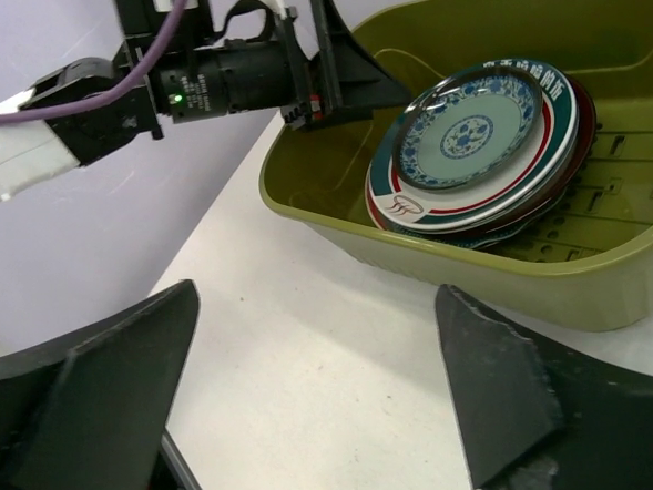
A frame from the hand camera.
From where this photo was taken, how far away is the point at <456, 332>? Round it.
Close to 13 cm.
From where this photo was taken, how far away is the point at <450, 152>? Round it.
Close to 42 cm.
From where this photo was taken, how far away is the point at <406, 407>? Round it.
Close to 42 cm.
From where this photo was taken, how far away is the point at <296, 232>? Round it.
Close to 66 cm.
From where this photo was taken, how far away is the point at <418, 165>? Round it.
Close to 44 cm.
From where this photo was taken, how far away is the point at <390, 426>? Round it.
Close to 42 cm.
